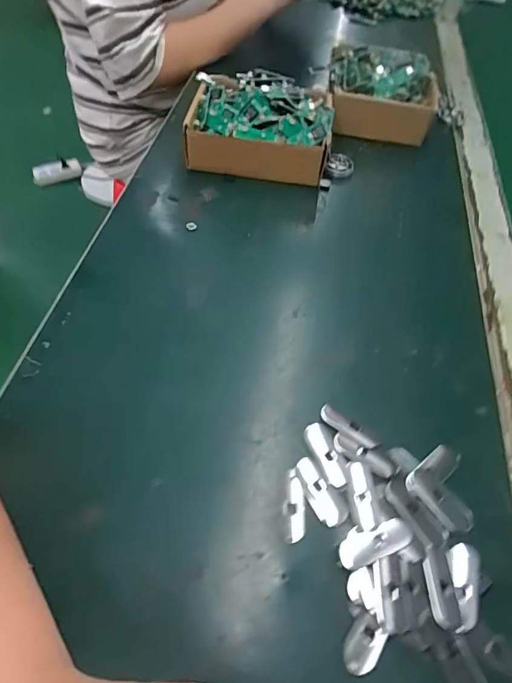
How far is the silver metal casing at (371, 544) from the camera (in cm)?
29.8
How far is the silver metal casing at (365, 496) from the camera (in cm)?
31.6
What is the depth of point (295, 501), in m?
0.311
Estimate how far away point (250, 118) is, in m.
0.509
